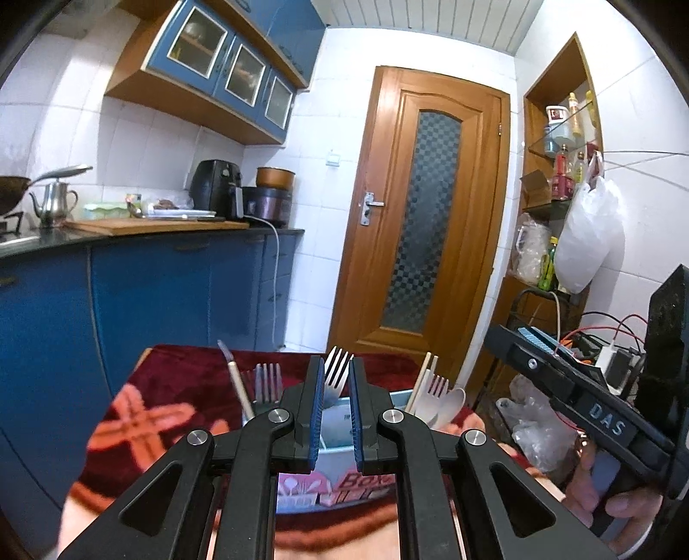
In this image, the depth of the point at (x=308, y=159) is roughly 144.3 centimeters.
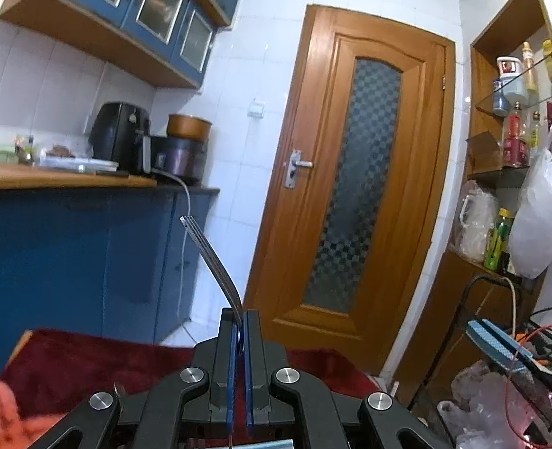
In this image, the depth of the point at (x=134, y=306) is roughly 97.4 centimeters.
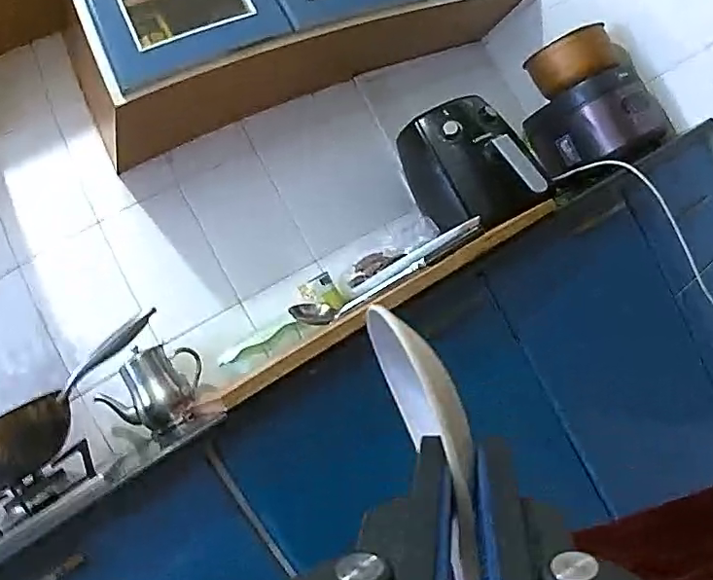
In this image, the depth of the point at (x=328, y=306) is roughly 118.1 centimeters.
